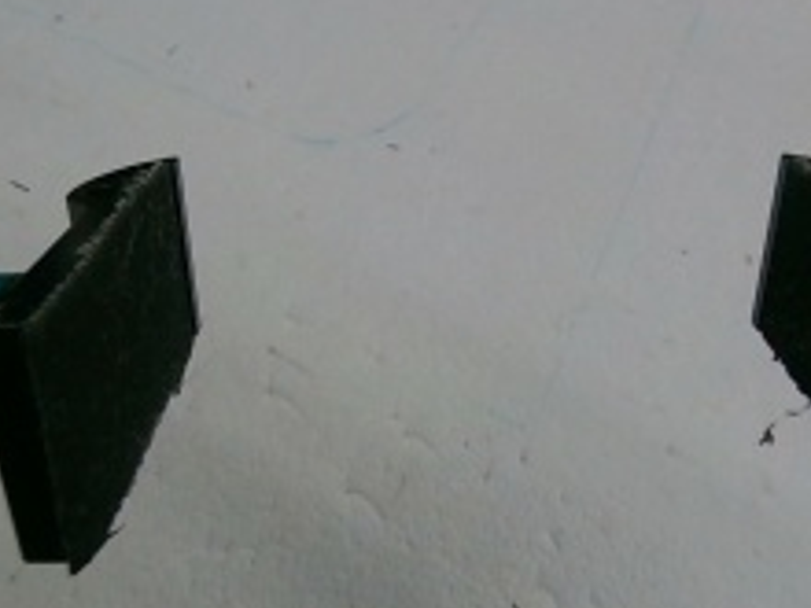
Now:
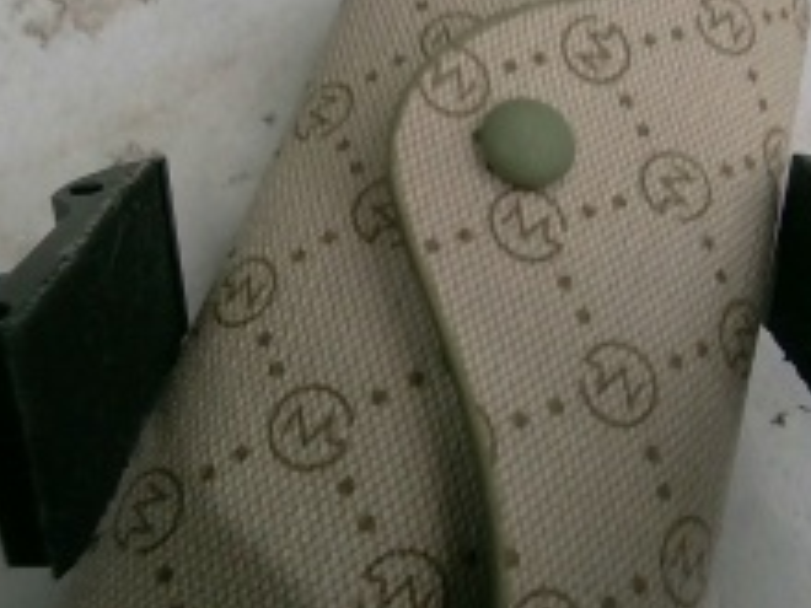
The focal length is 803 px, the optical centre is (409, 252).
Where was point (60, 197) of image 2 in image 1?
on the gripper
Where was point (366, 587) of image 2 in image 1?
out of view
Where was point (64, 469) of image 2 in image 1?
on the gripper
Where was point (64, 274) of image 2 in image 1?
on the gripper
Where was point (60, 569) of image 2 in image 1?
on the gripper
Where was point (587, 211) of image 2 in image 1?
out of view
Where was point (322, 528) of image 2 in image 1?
out of view
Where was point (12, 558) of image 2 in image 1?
on the gripper
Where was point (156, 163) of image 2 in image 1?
on the gripper
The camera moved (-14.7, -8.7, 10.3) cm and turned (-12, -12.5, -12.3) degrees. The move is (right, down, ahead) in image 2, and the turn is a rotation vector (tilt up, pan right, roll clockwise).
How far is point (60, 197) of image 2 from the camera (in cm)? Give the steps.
Same point in image 1: it moves with the camera, so can't triangulate
Estimated depth ≈ 8.0 cm
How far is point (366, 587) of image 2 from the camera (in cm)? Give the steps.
Same point in image 1: out of view, so can't triangulate
Estimated depth ≈ 7.2 cm
